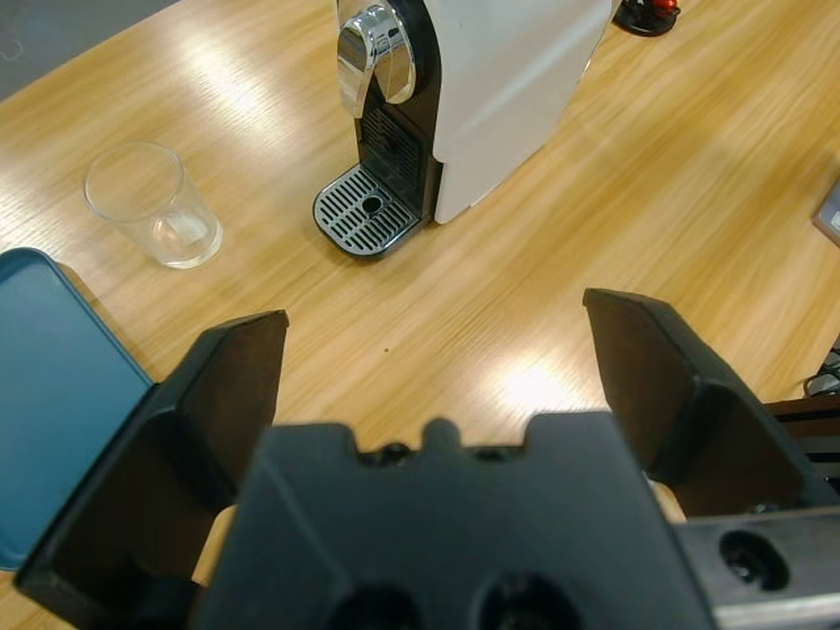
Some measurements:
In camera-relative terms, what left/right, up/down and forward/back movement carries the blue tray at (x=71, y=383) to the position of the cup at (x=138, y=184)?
right: 2.2 inches, then up: 6.6 inches, then forward: 0.1 inches
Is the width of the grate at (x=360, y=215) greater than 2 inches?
yes
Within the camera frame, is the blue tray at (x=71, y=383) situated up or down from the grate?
down
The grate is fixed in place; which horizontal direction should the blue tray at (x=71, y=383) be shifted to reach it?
right
